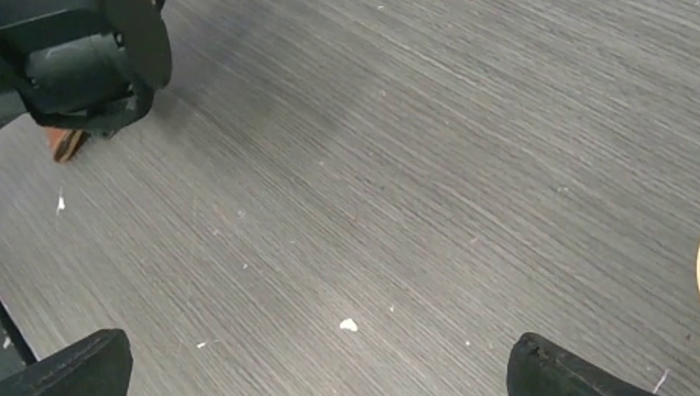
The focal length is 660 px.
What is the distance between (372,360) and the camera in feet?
1.117

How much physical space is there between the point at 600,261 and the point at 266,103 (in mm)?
225

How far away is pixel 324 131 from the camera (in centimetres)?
39.3

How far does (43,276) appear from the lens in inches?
19.57

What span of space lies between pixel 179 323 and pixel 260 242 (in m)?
0.080

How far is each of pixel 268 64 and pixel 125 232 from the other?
156 millimetres

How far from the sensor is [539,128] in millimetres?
327

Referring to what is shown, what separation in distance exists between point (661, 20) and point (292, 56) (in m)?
0.208

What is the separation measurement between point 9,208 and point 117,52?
1.125ft

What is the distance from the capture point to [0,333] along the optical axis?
1.657 feet

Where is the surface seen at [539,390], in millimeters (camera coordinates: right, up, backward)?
(37, -37, -125)

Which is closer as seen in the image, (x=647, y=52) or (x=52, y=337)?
(x=647, y=52)

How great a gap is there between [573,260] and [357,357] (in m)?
0.121

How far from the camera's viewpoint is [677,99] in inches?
11.77

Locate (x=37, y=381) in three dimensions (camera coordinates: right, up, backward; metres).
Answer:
(-0.052, -0.031, -0.105)

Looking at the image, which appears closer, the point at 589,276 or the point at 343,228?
the point at 589,276

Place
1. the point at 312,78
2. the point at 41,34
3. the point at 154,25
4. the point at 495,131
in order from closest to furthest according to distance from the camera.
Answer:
1. the point at 41,34
2. the point at 154,25
3. the point at 495,131
4. the point at 312,78

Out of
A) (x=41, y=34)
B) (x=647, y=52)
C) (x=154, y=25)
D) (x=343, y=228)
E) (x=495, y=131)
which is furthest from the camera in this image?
(x=343, y=228)

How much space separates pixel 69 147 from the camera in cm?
50.8

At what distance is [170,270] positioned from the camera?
0.430 meters

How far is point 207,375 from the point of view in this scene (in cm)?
39.3

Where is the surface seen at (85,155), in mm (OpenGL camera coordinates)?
(-204, 32, -504)

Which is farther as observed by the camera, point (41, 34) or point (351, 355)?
point (351, 355)
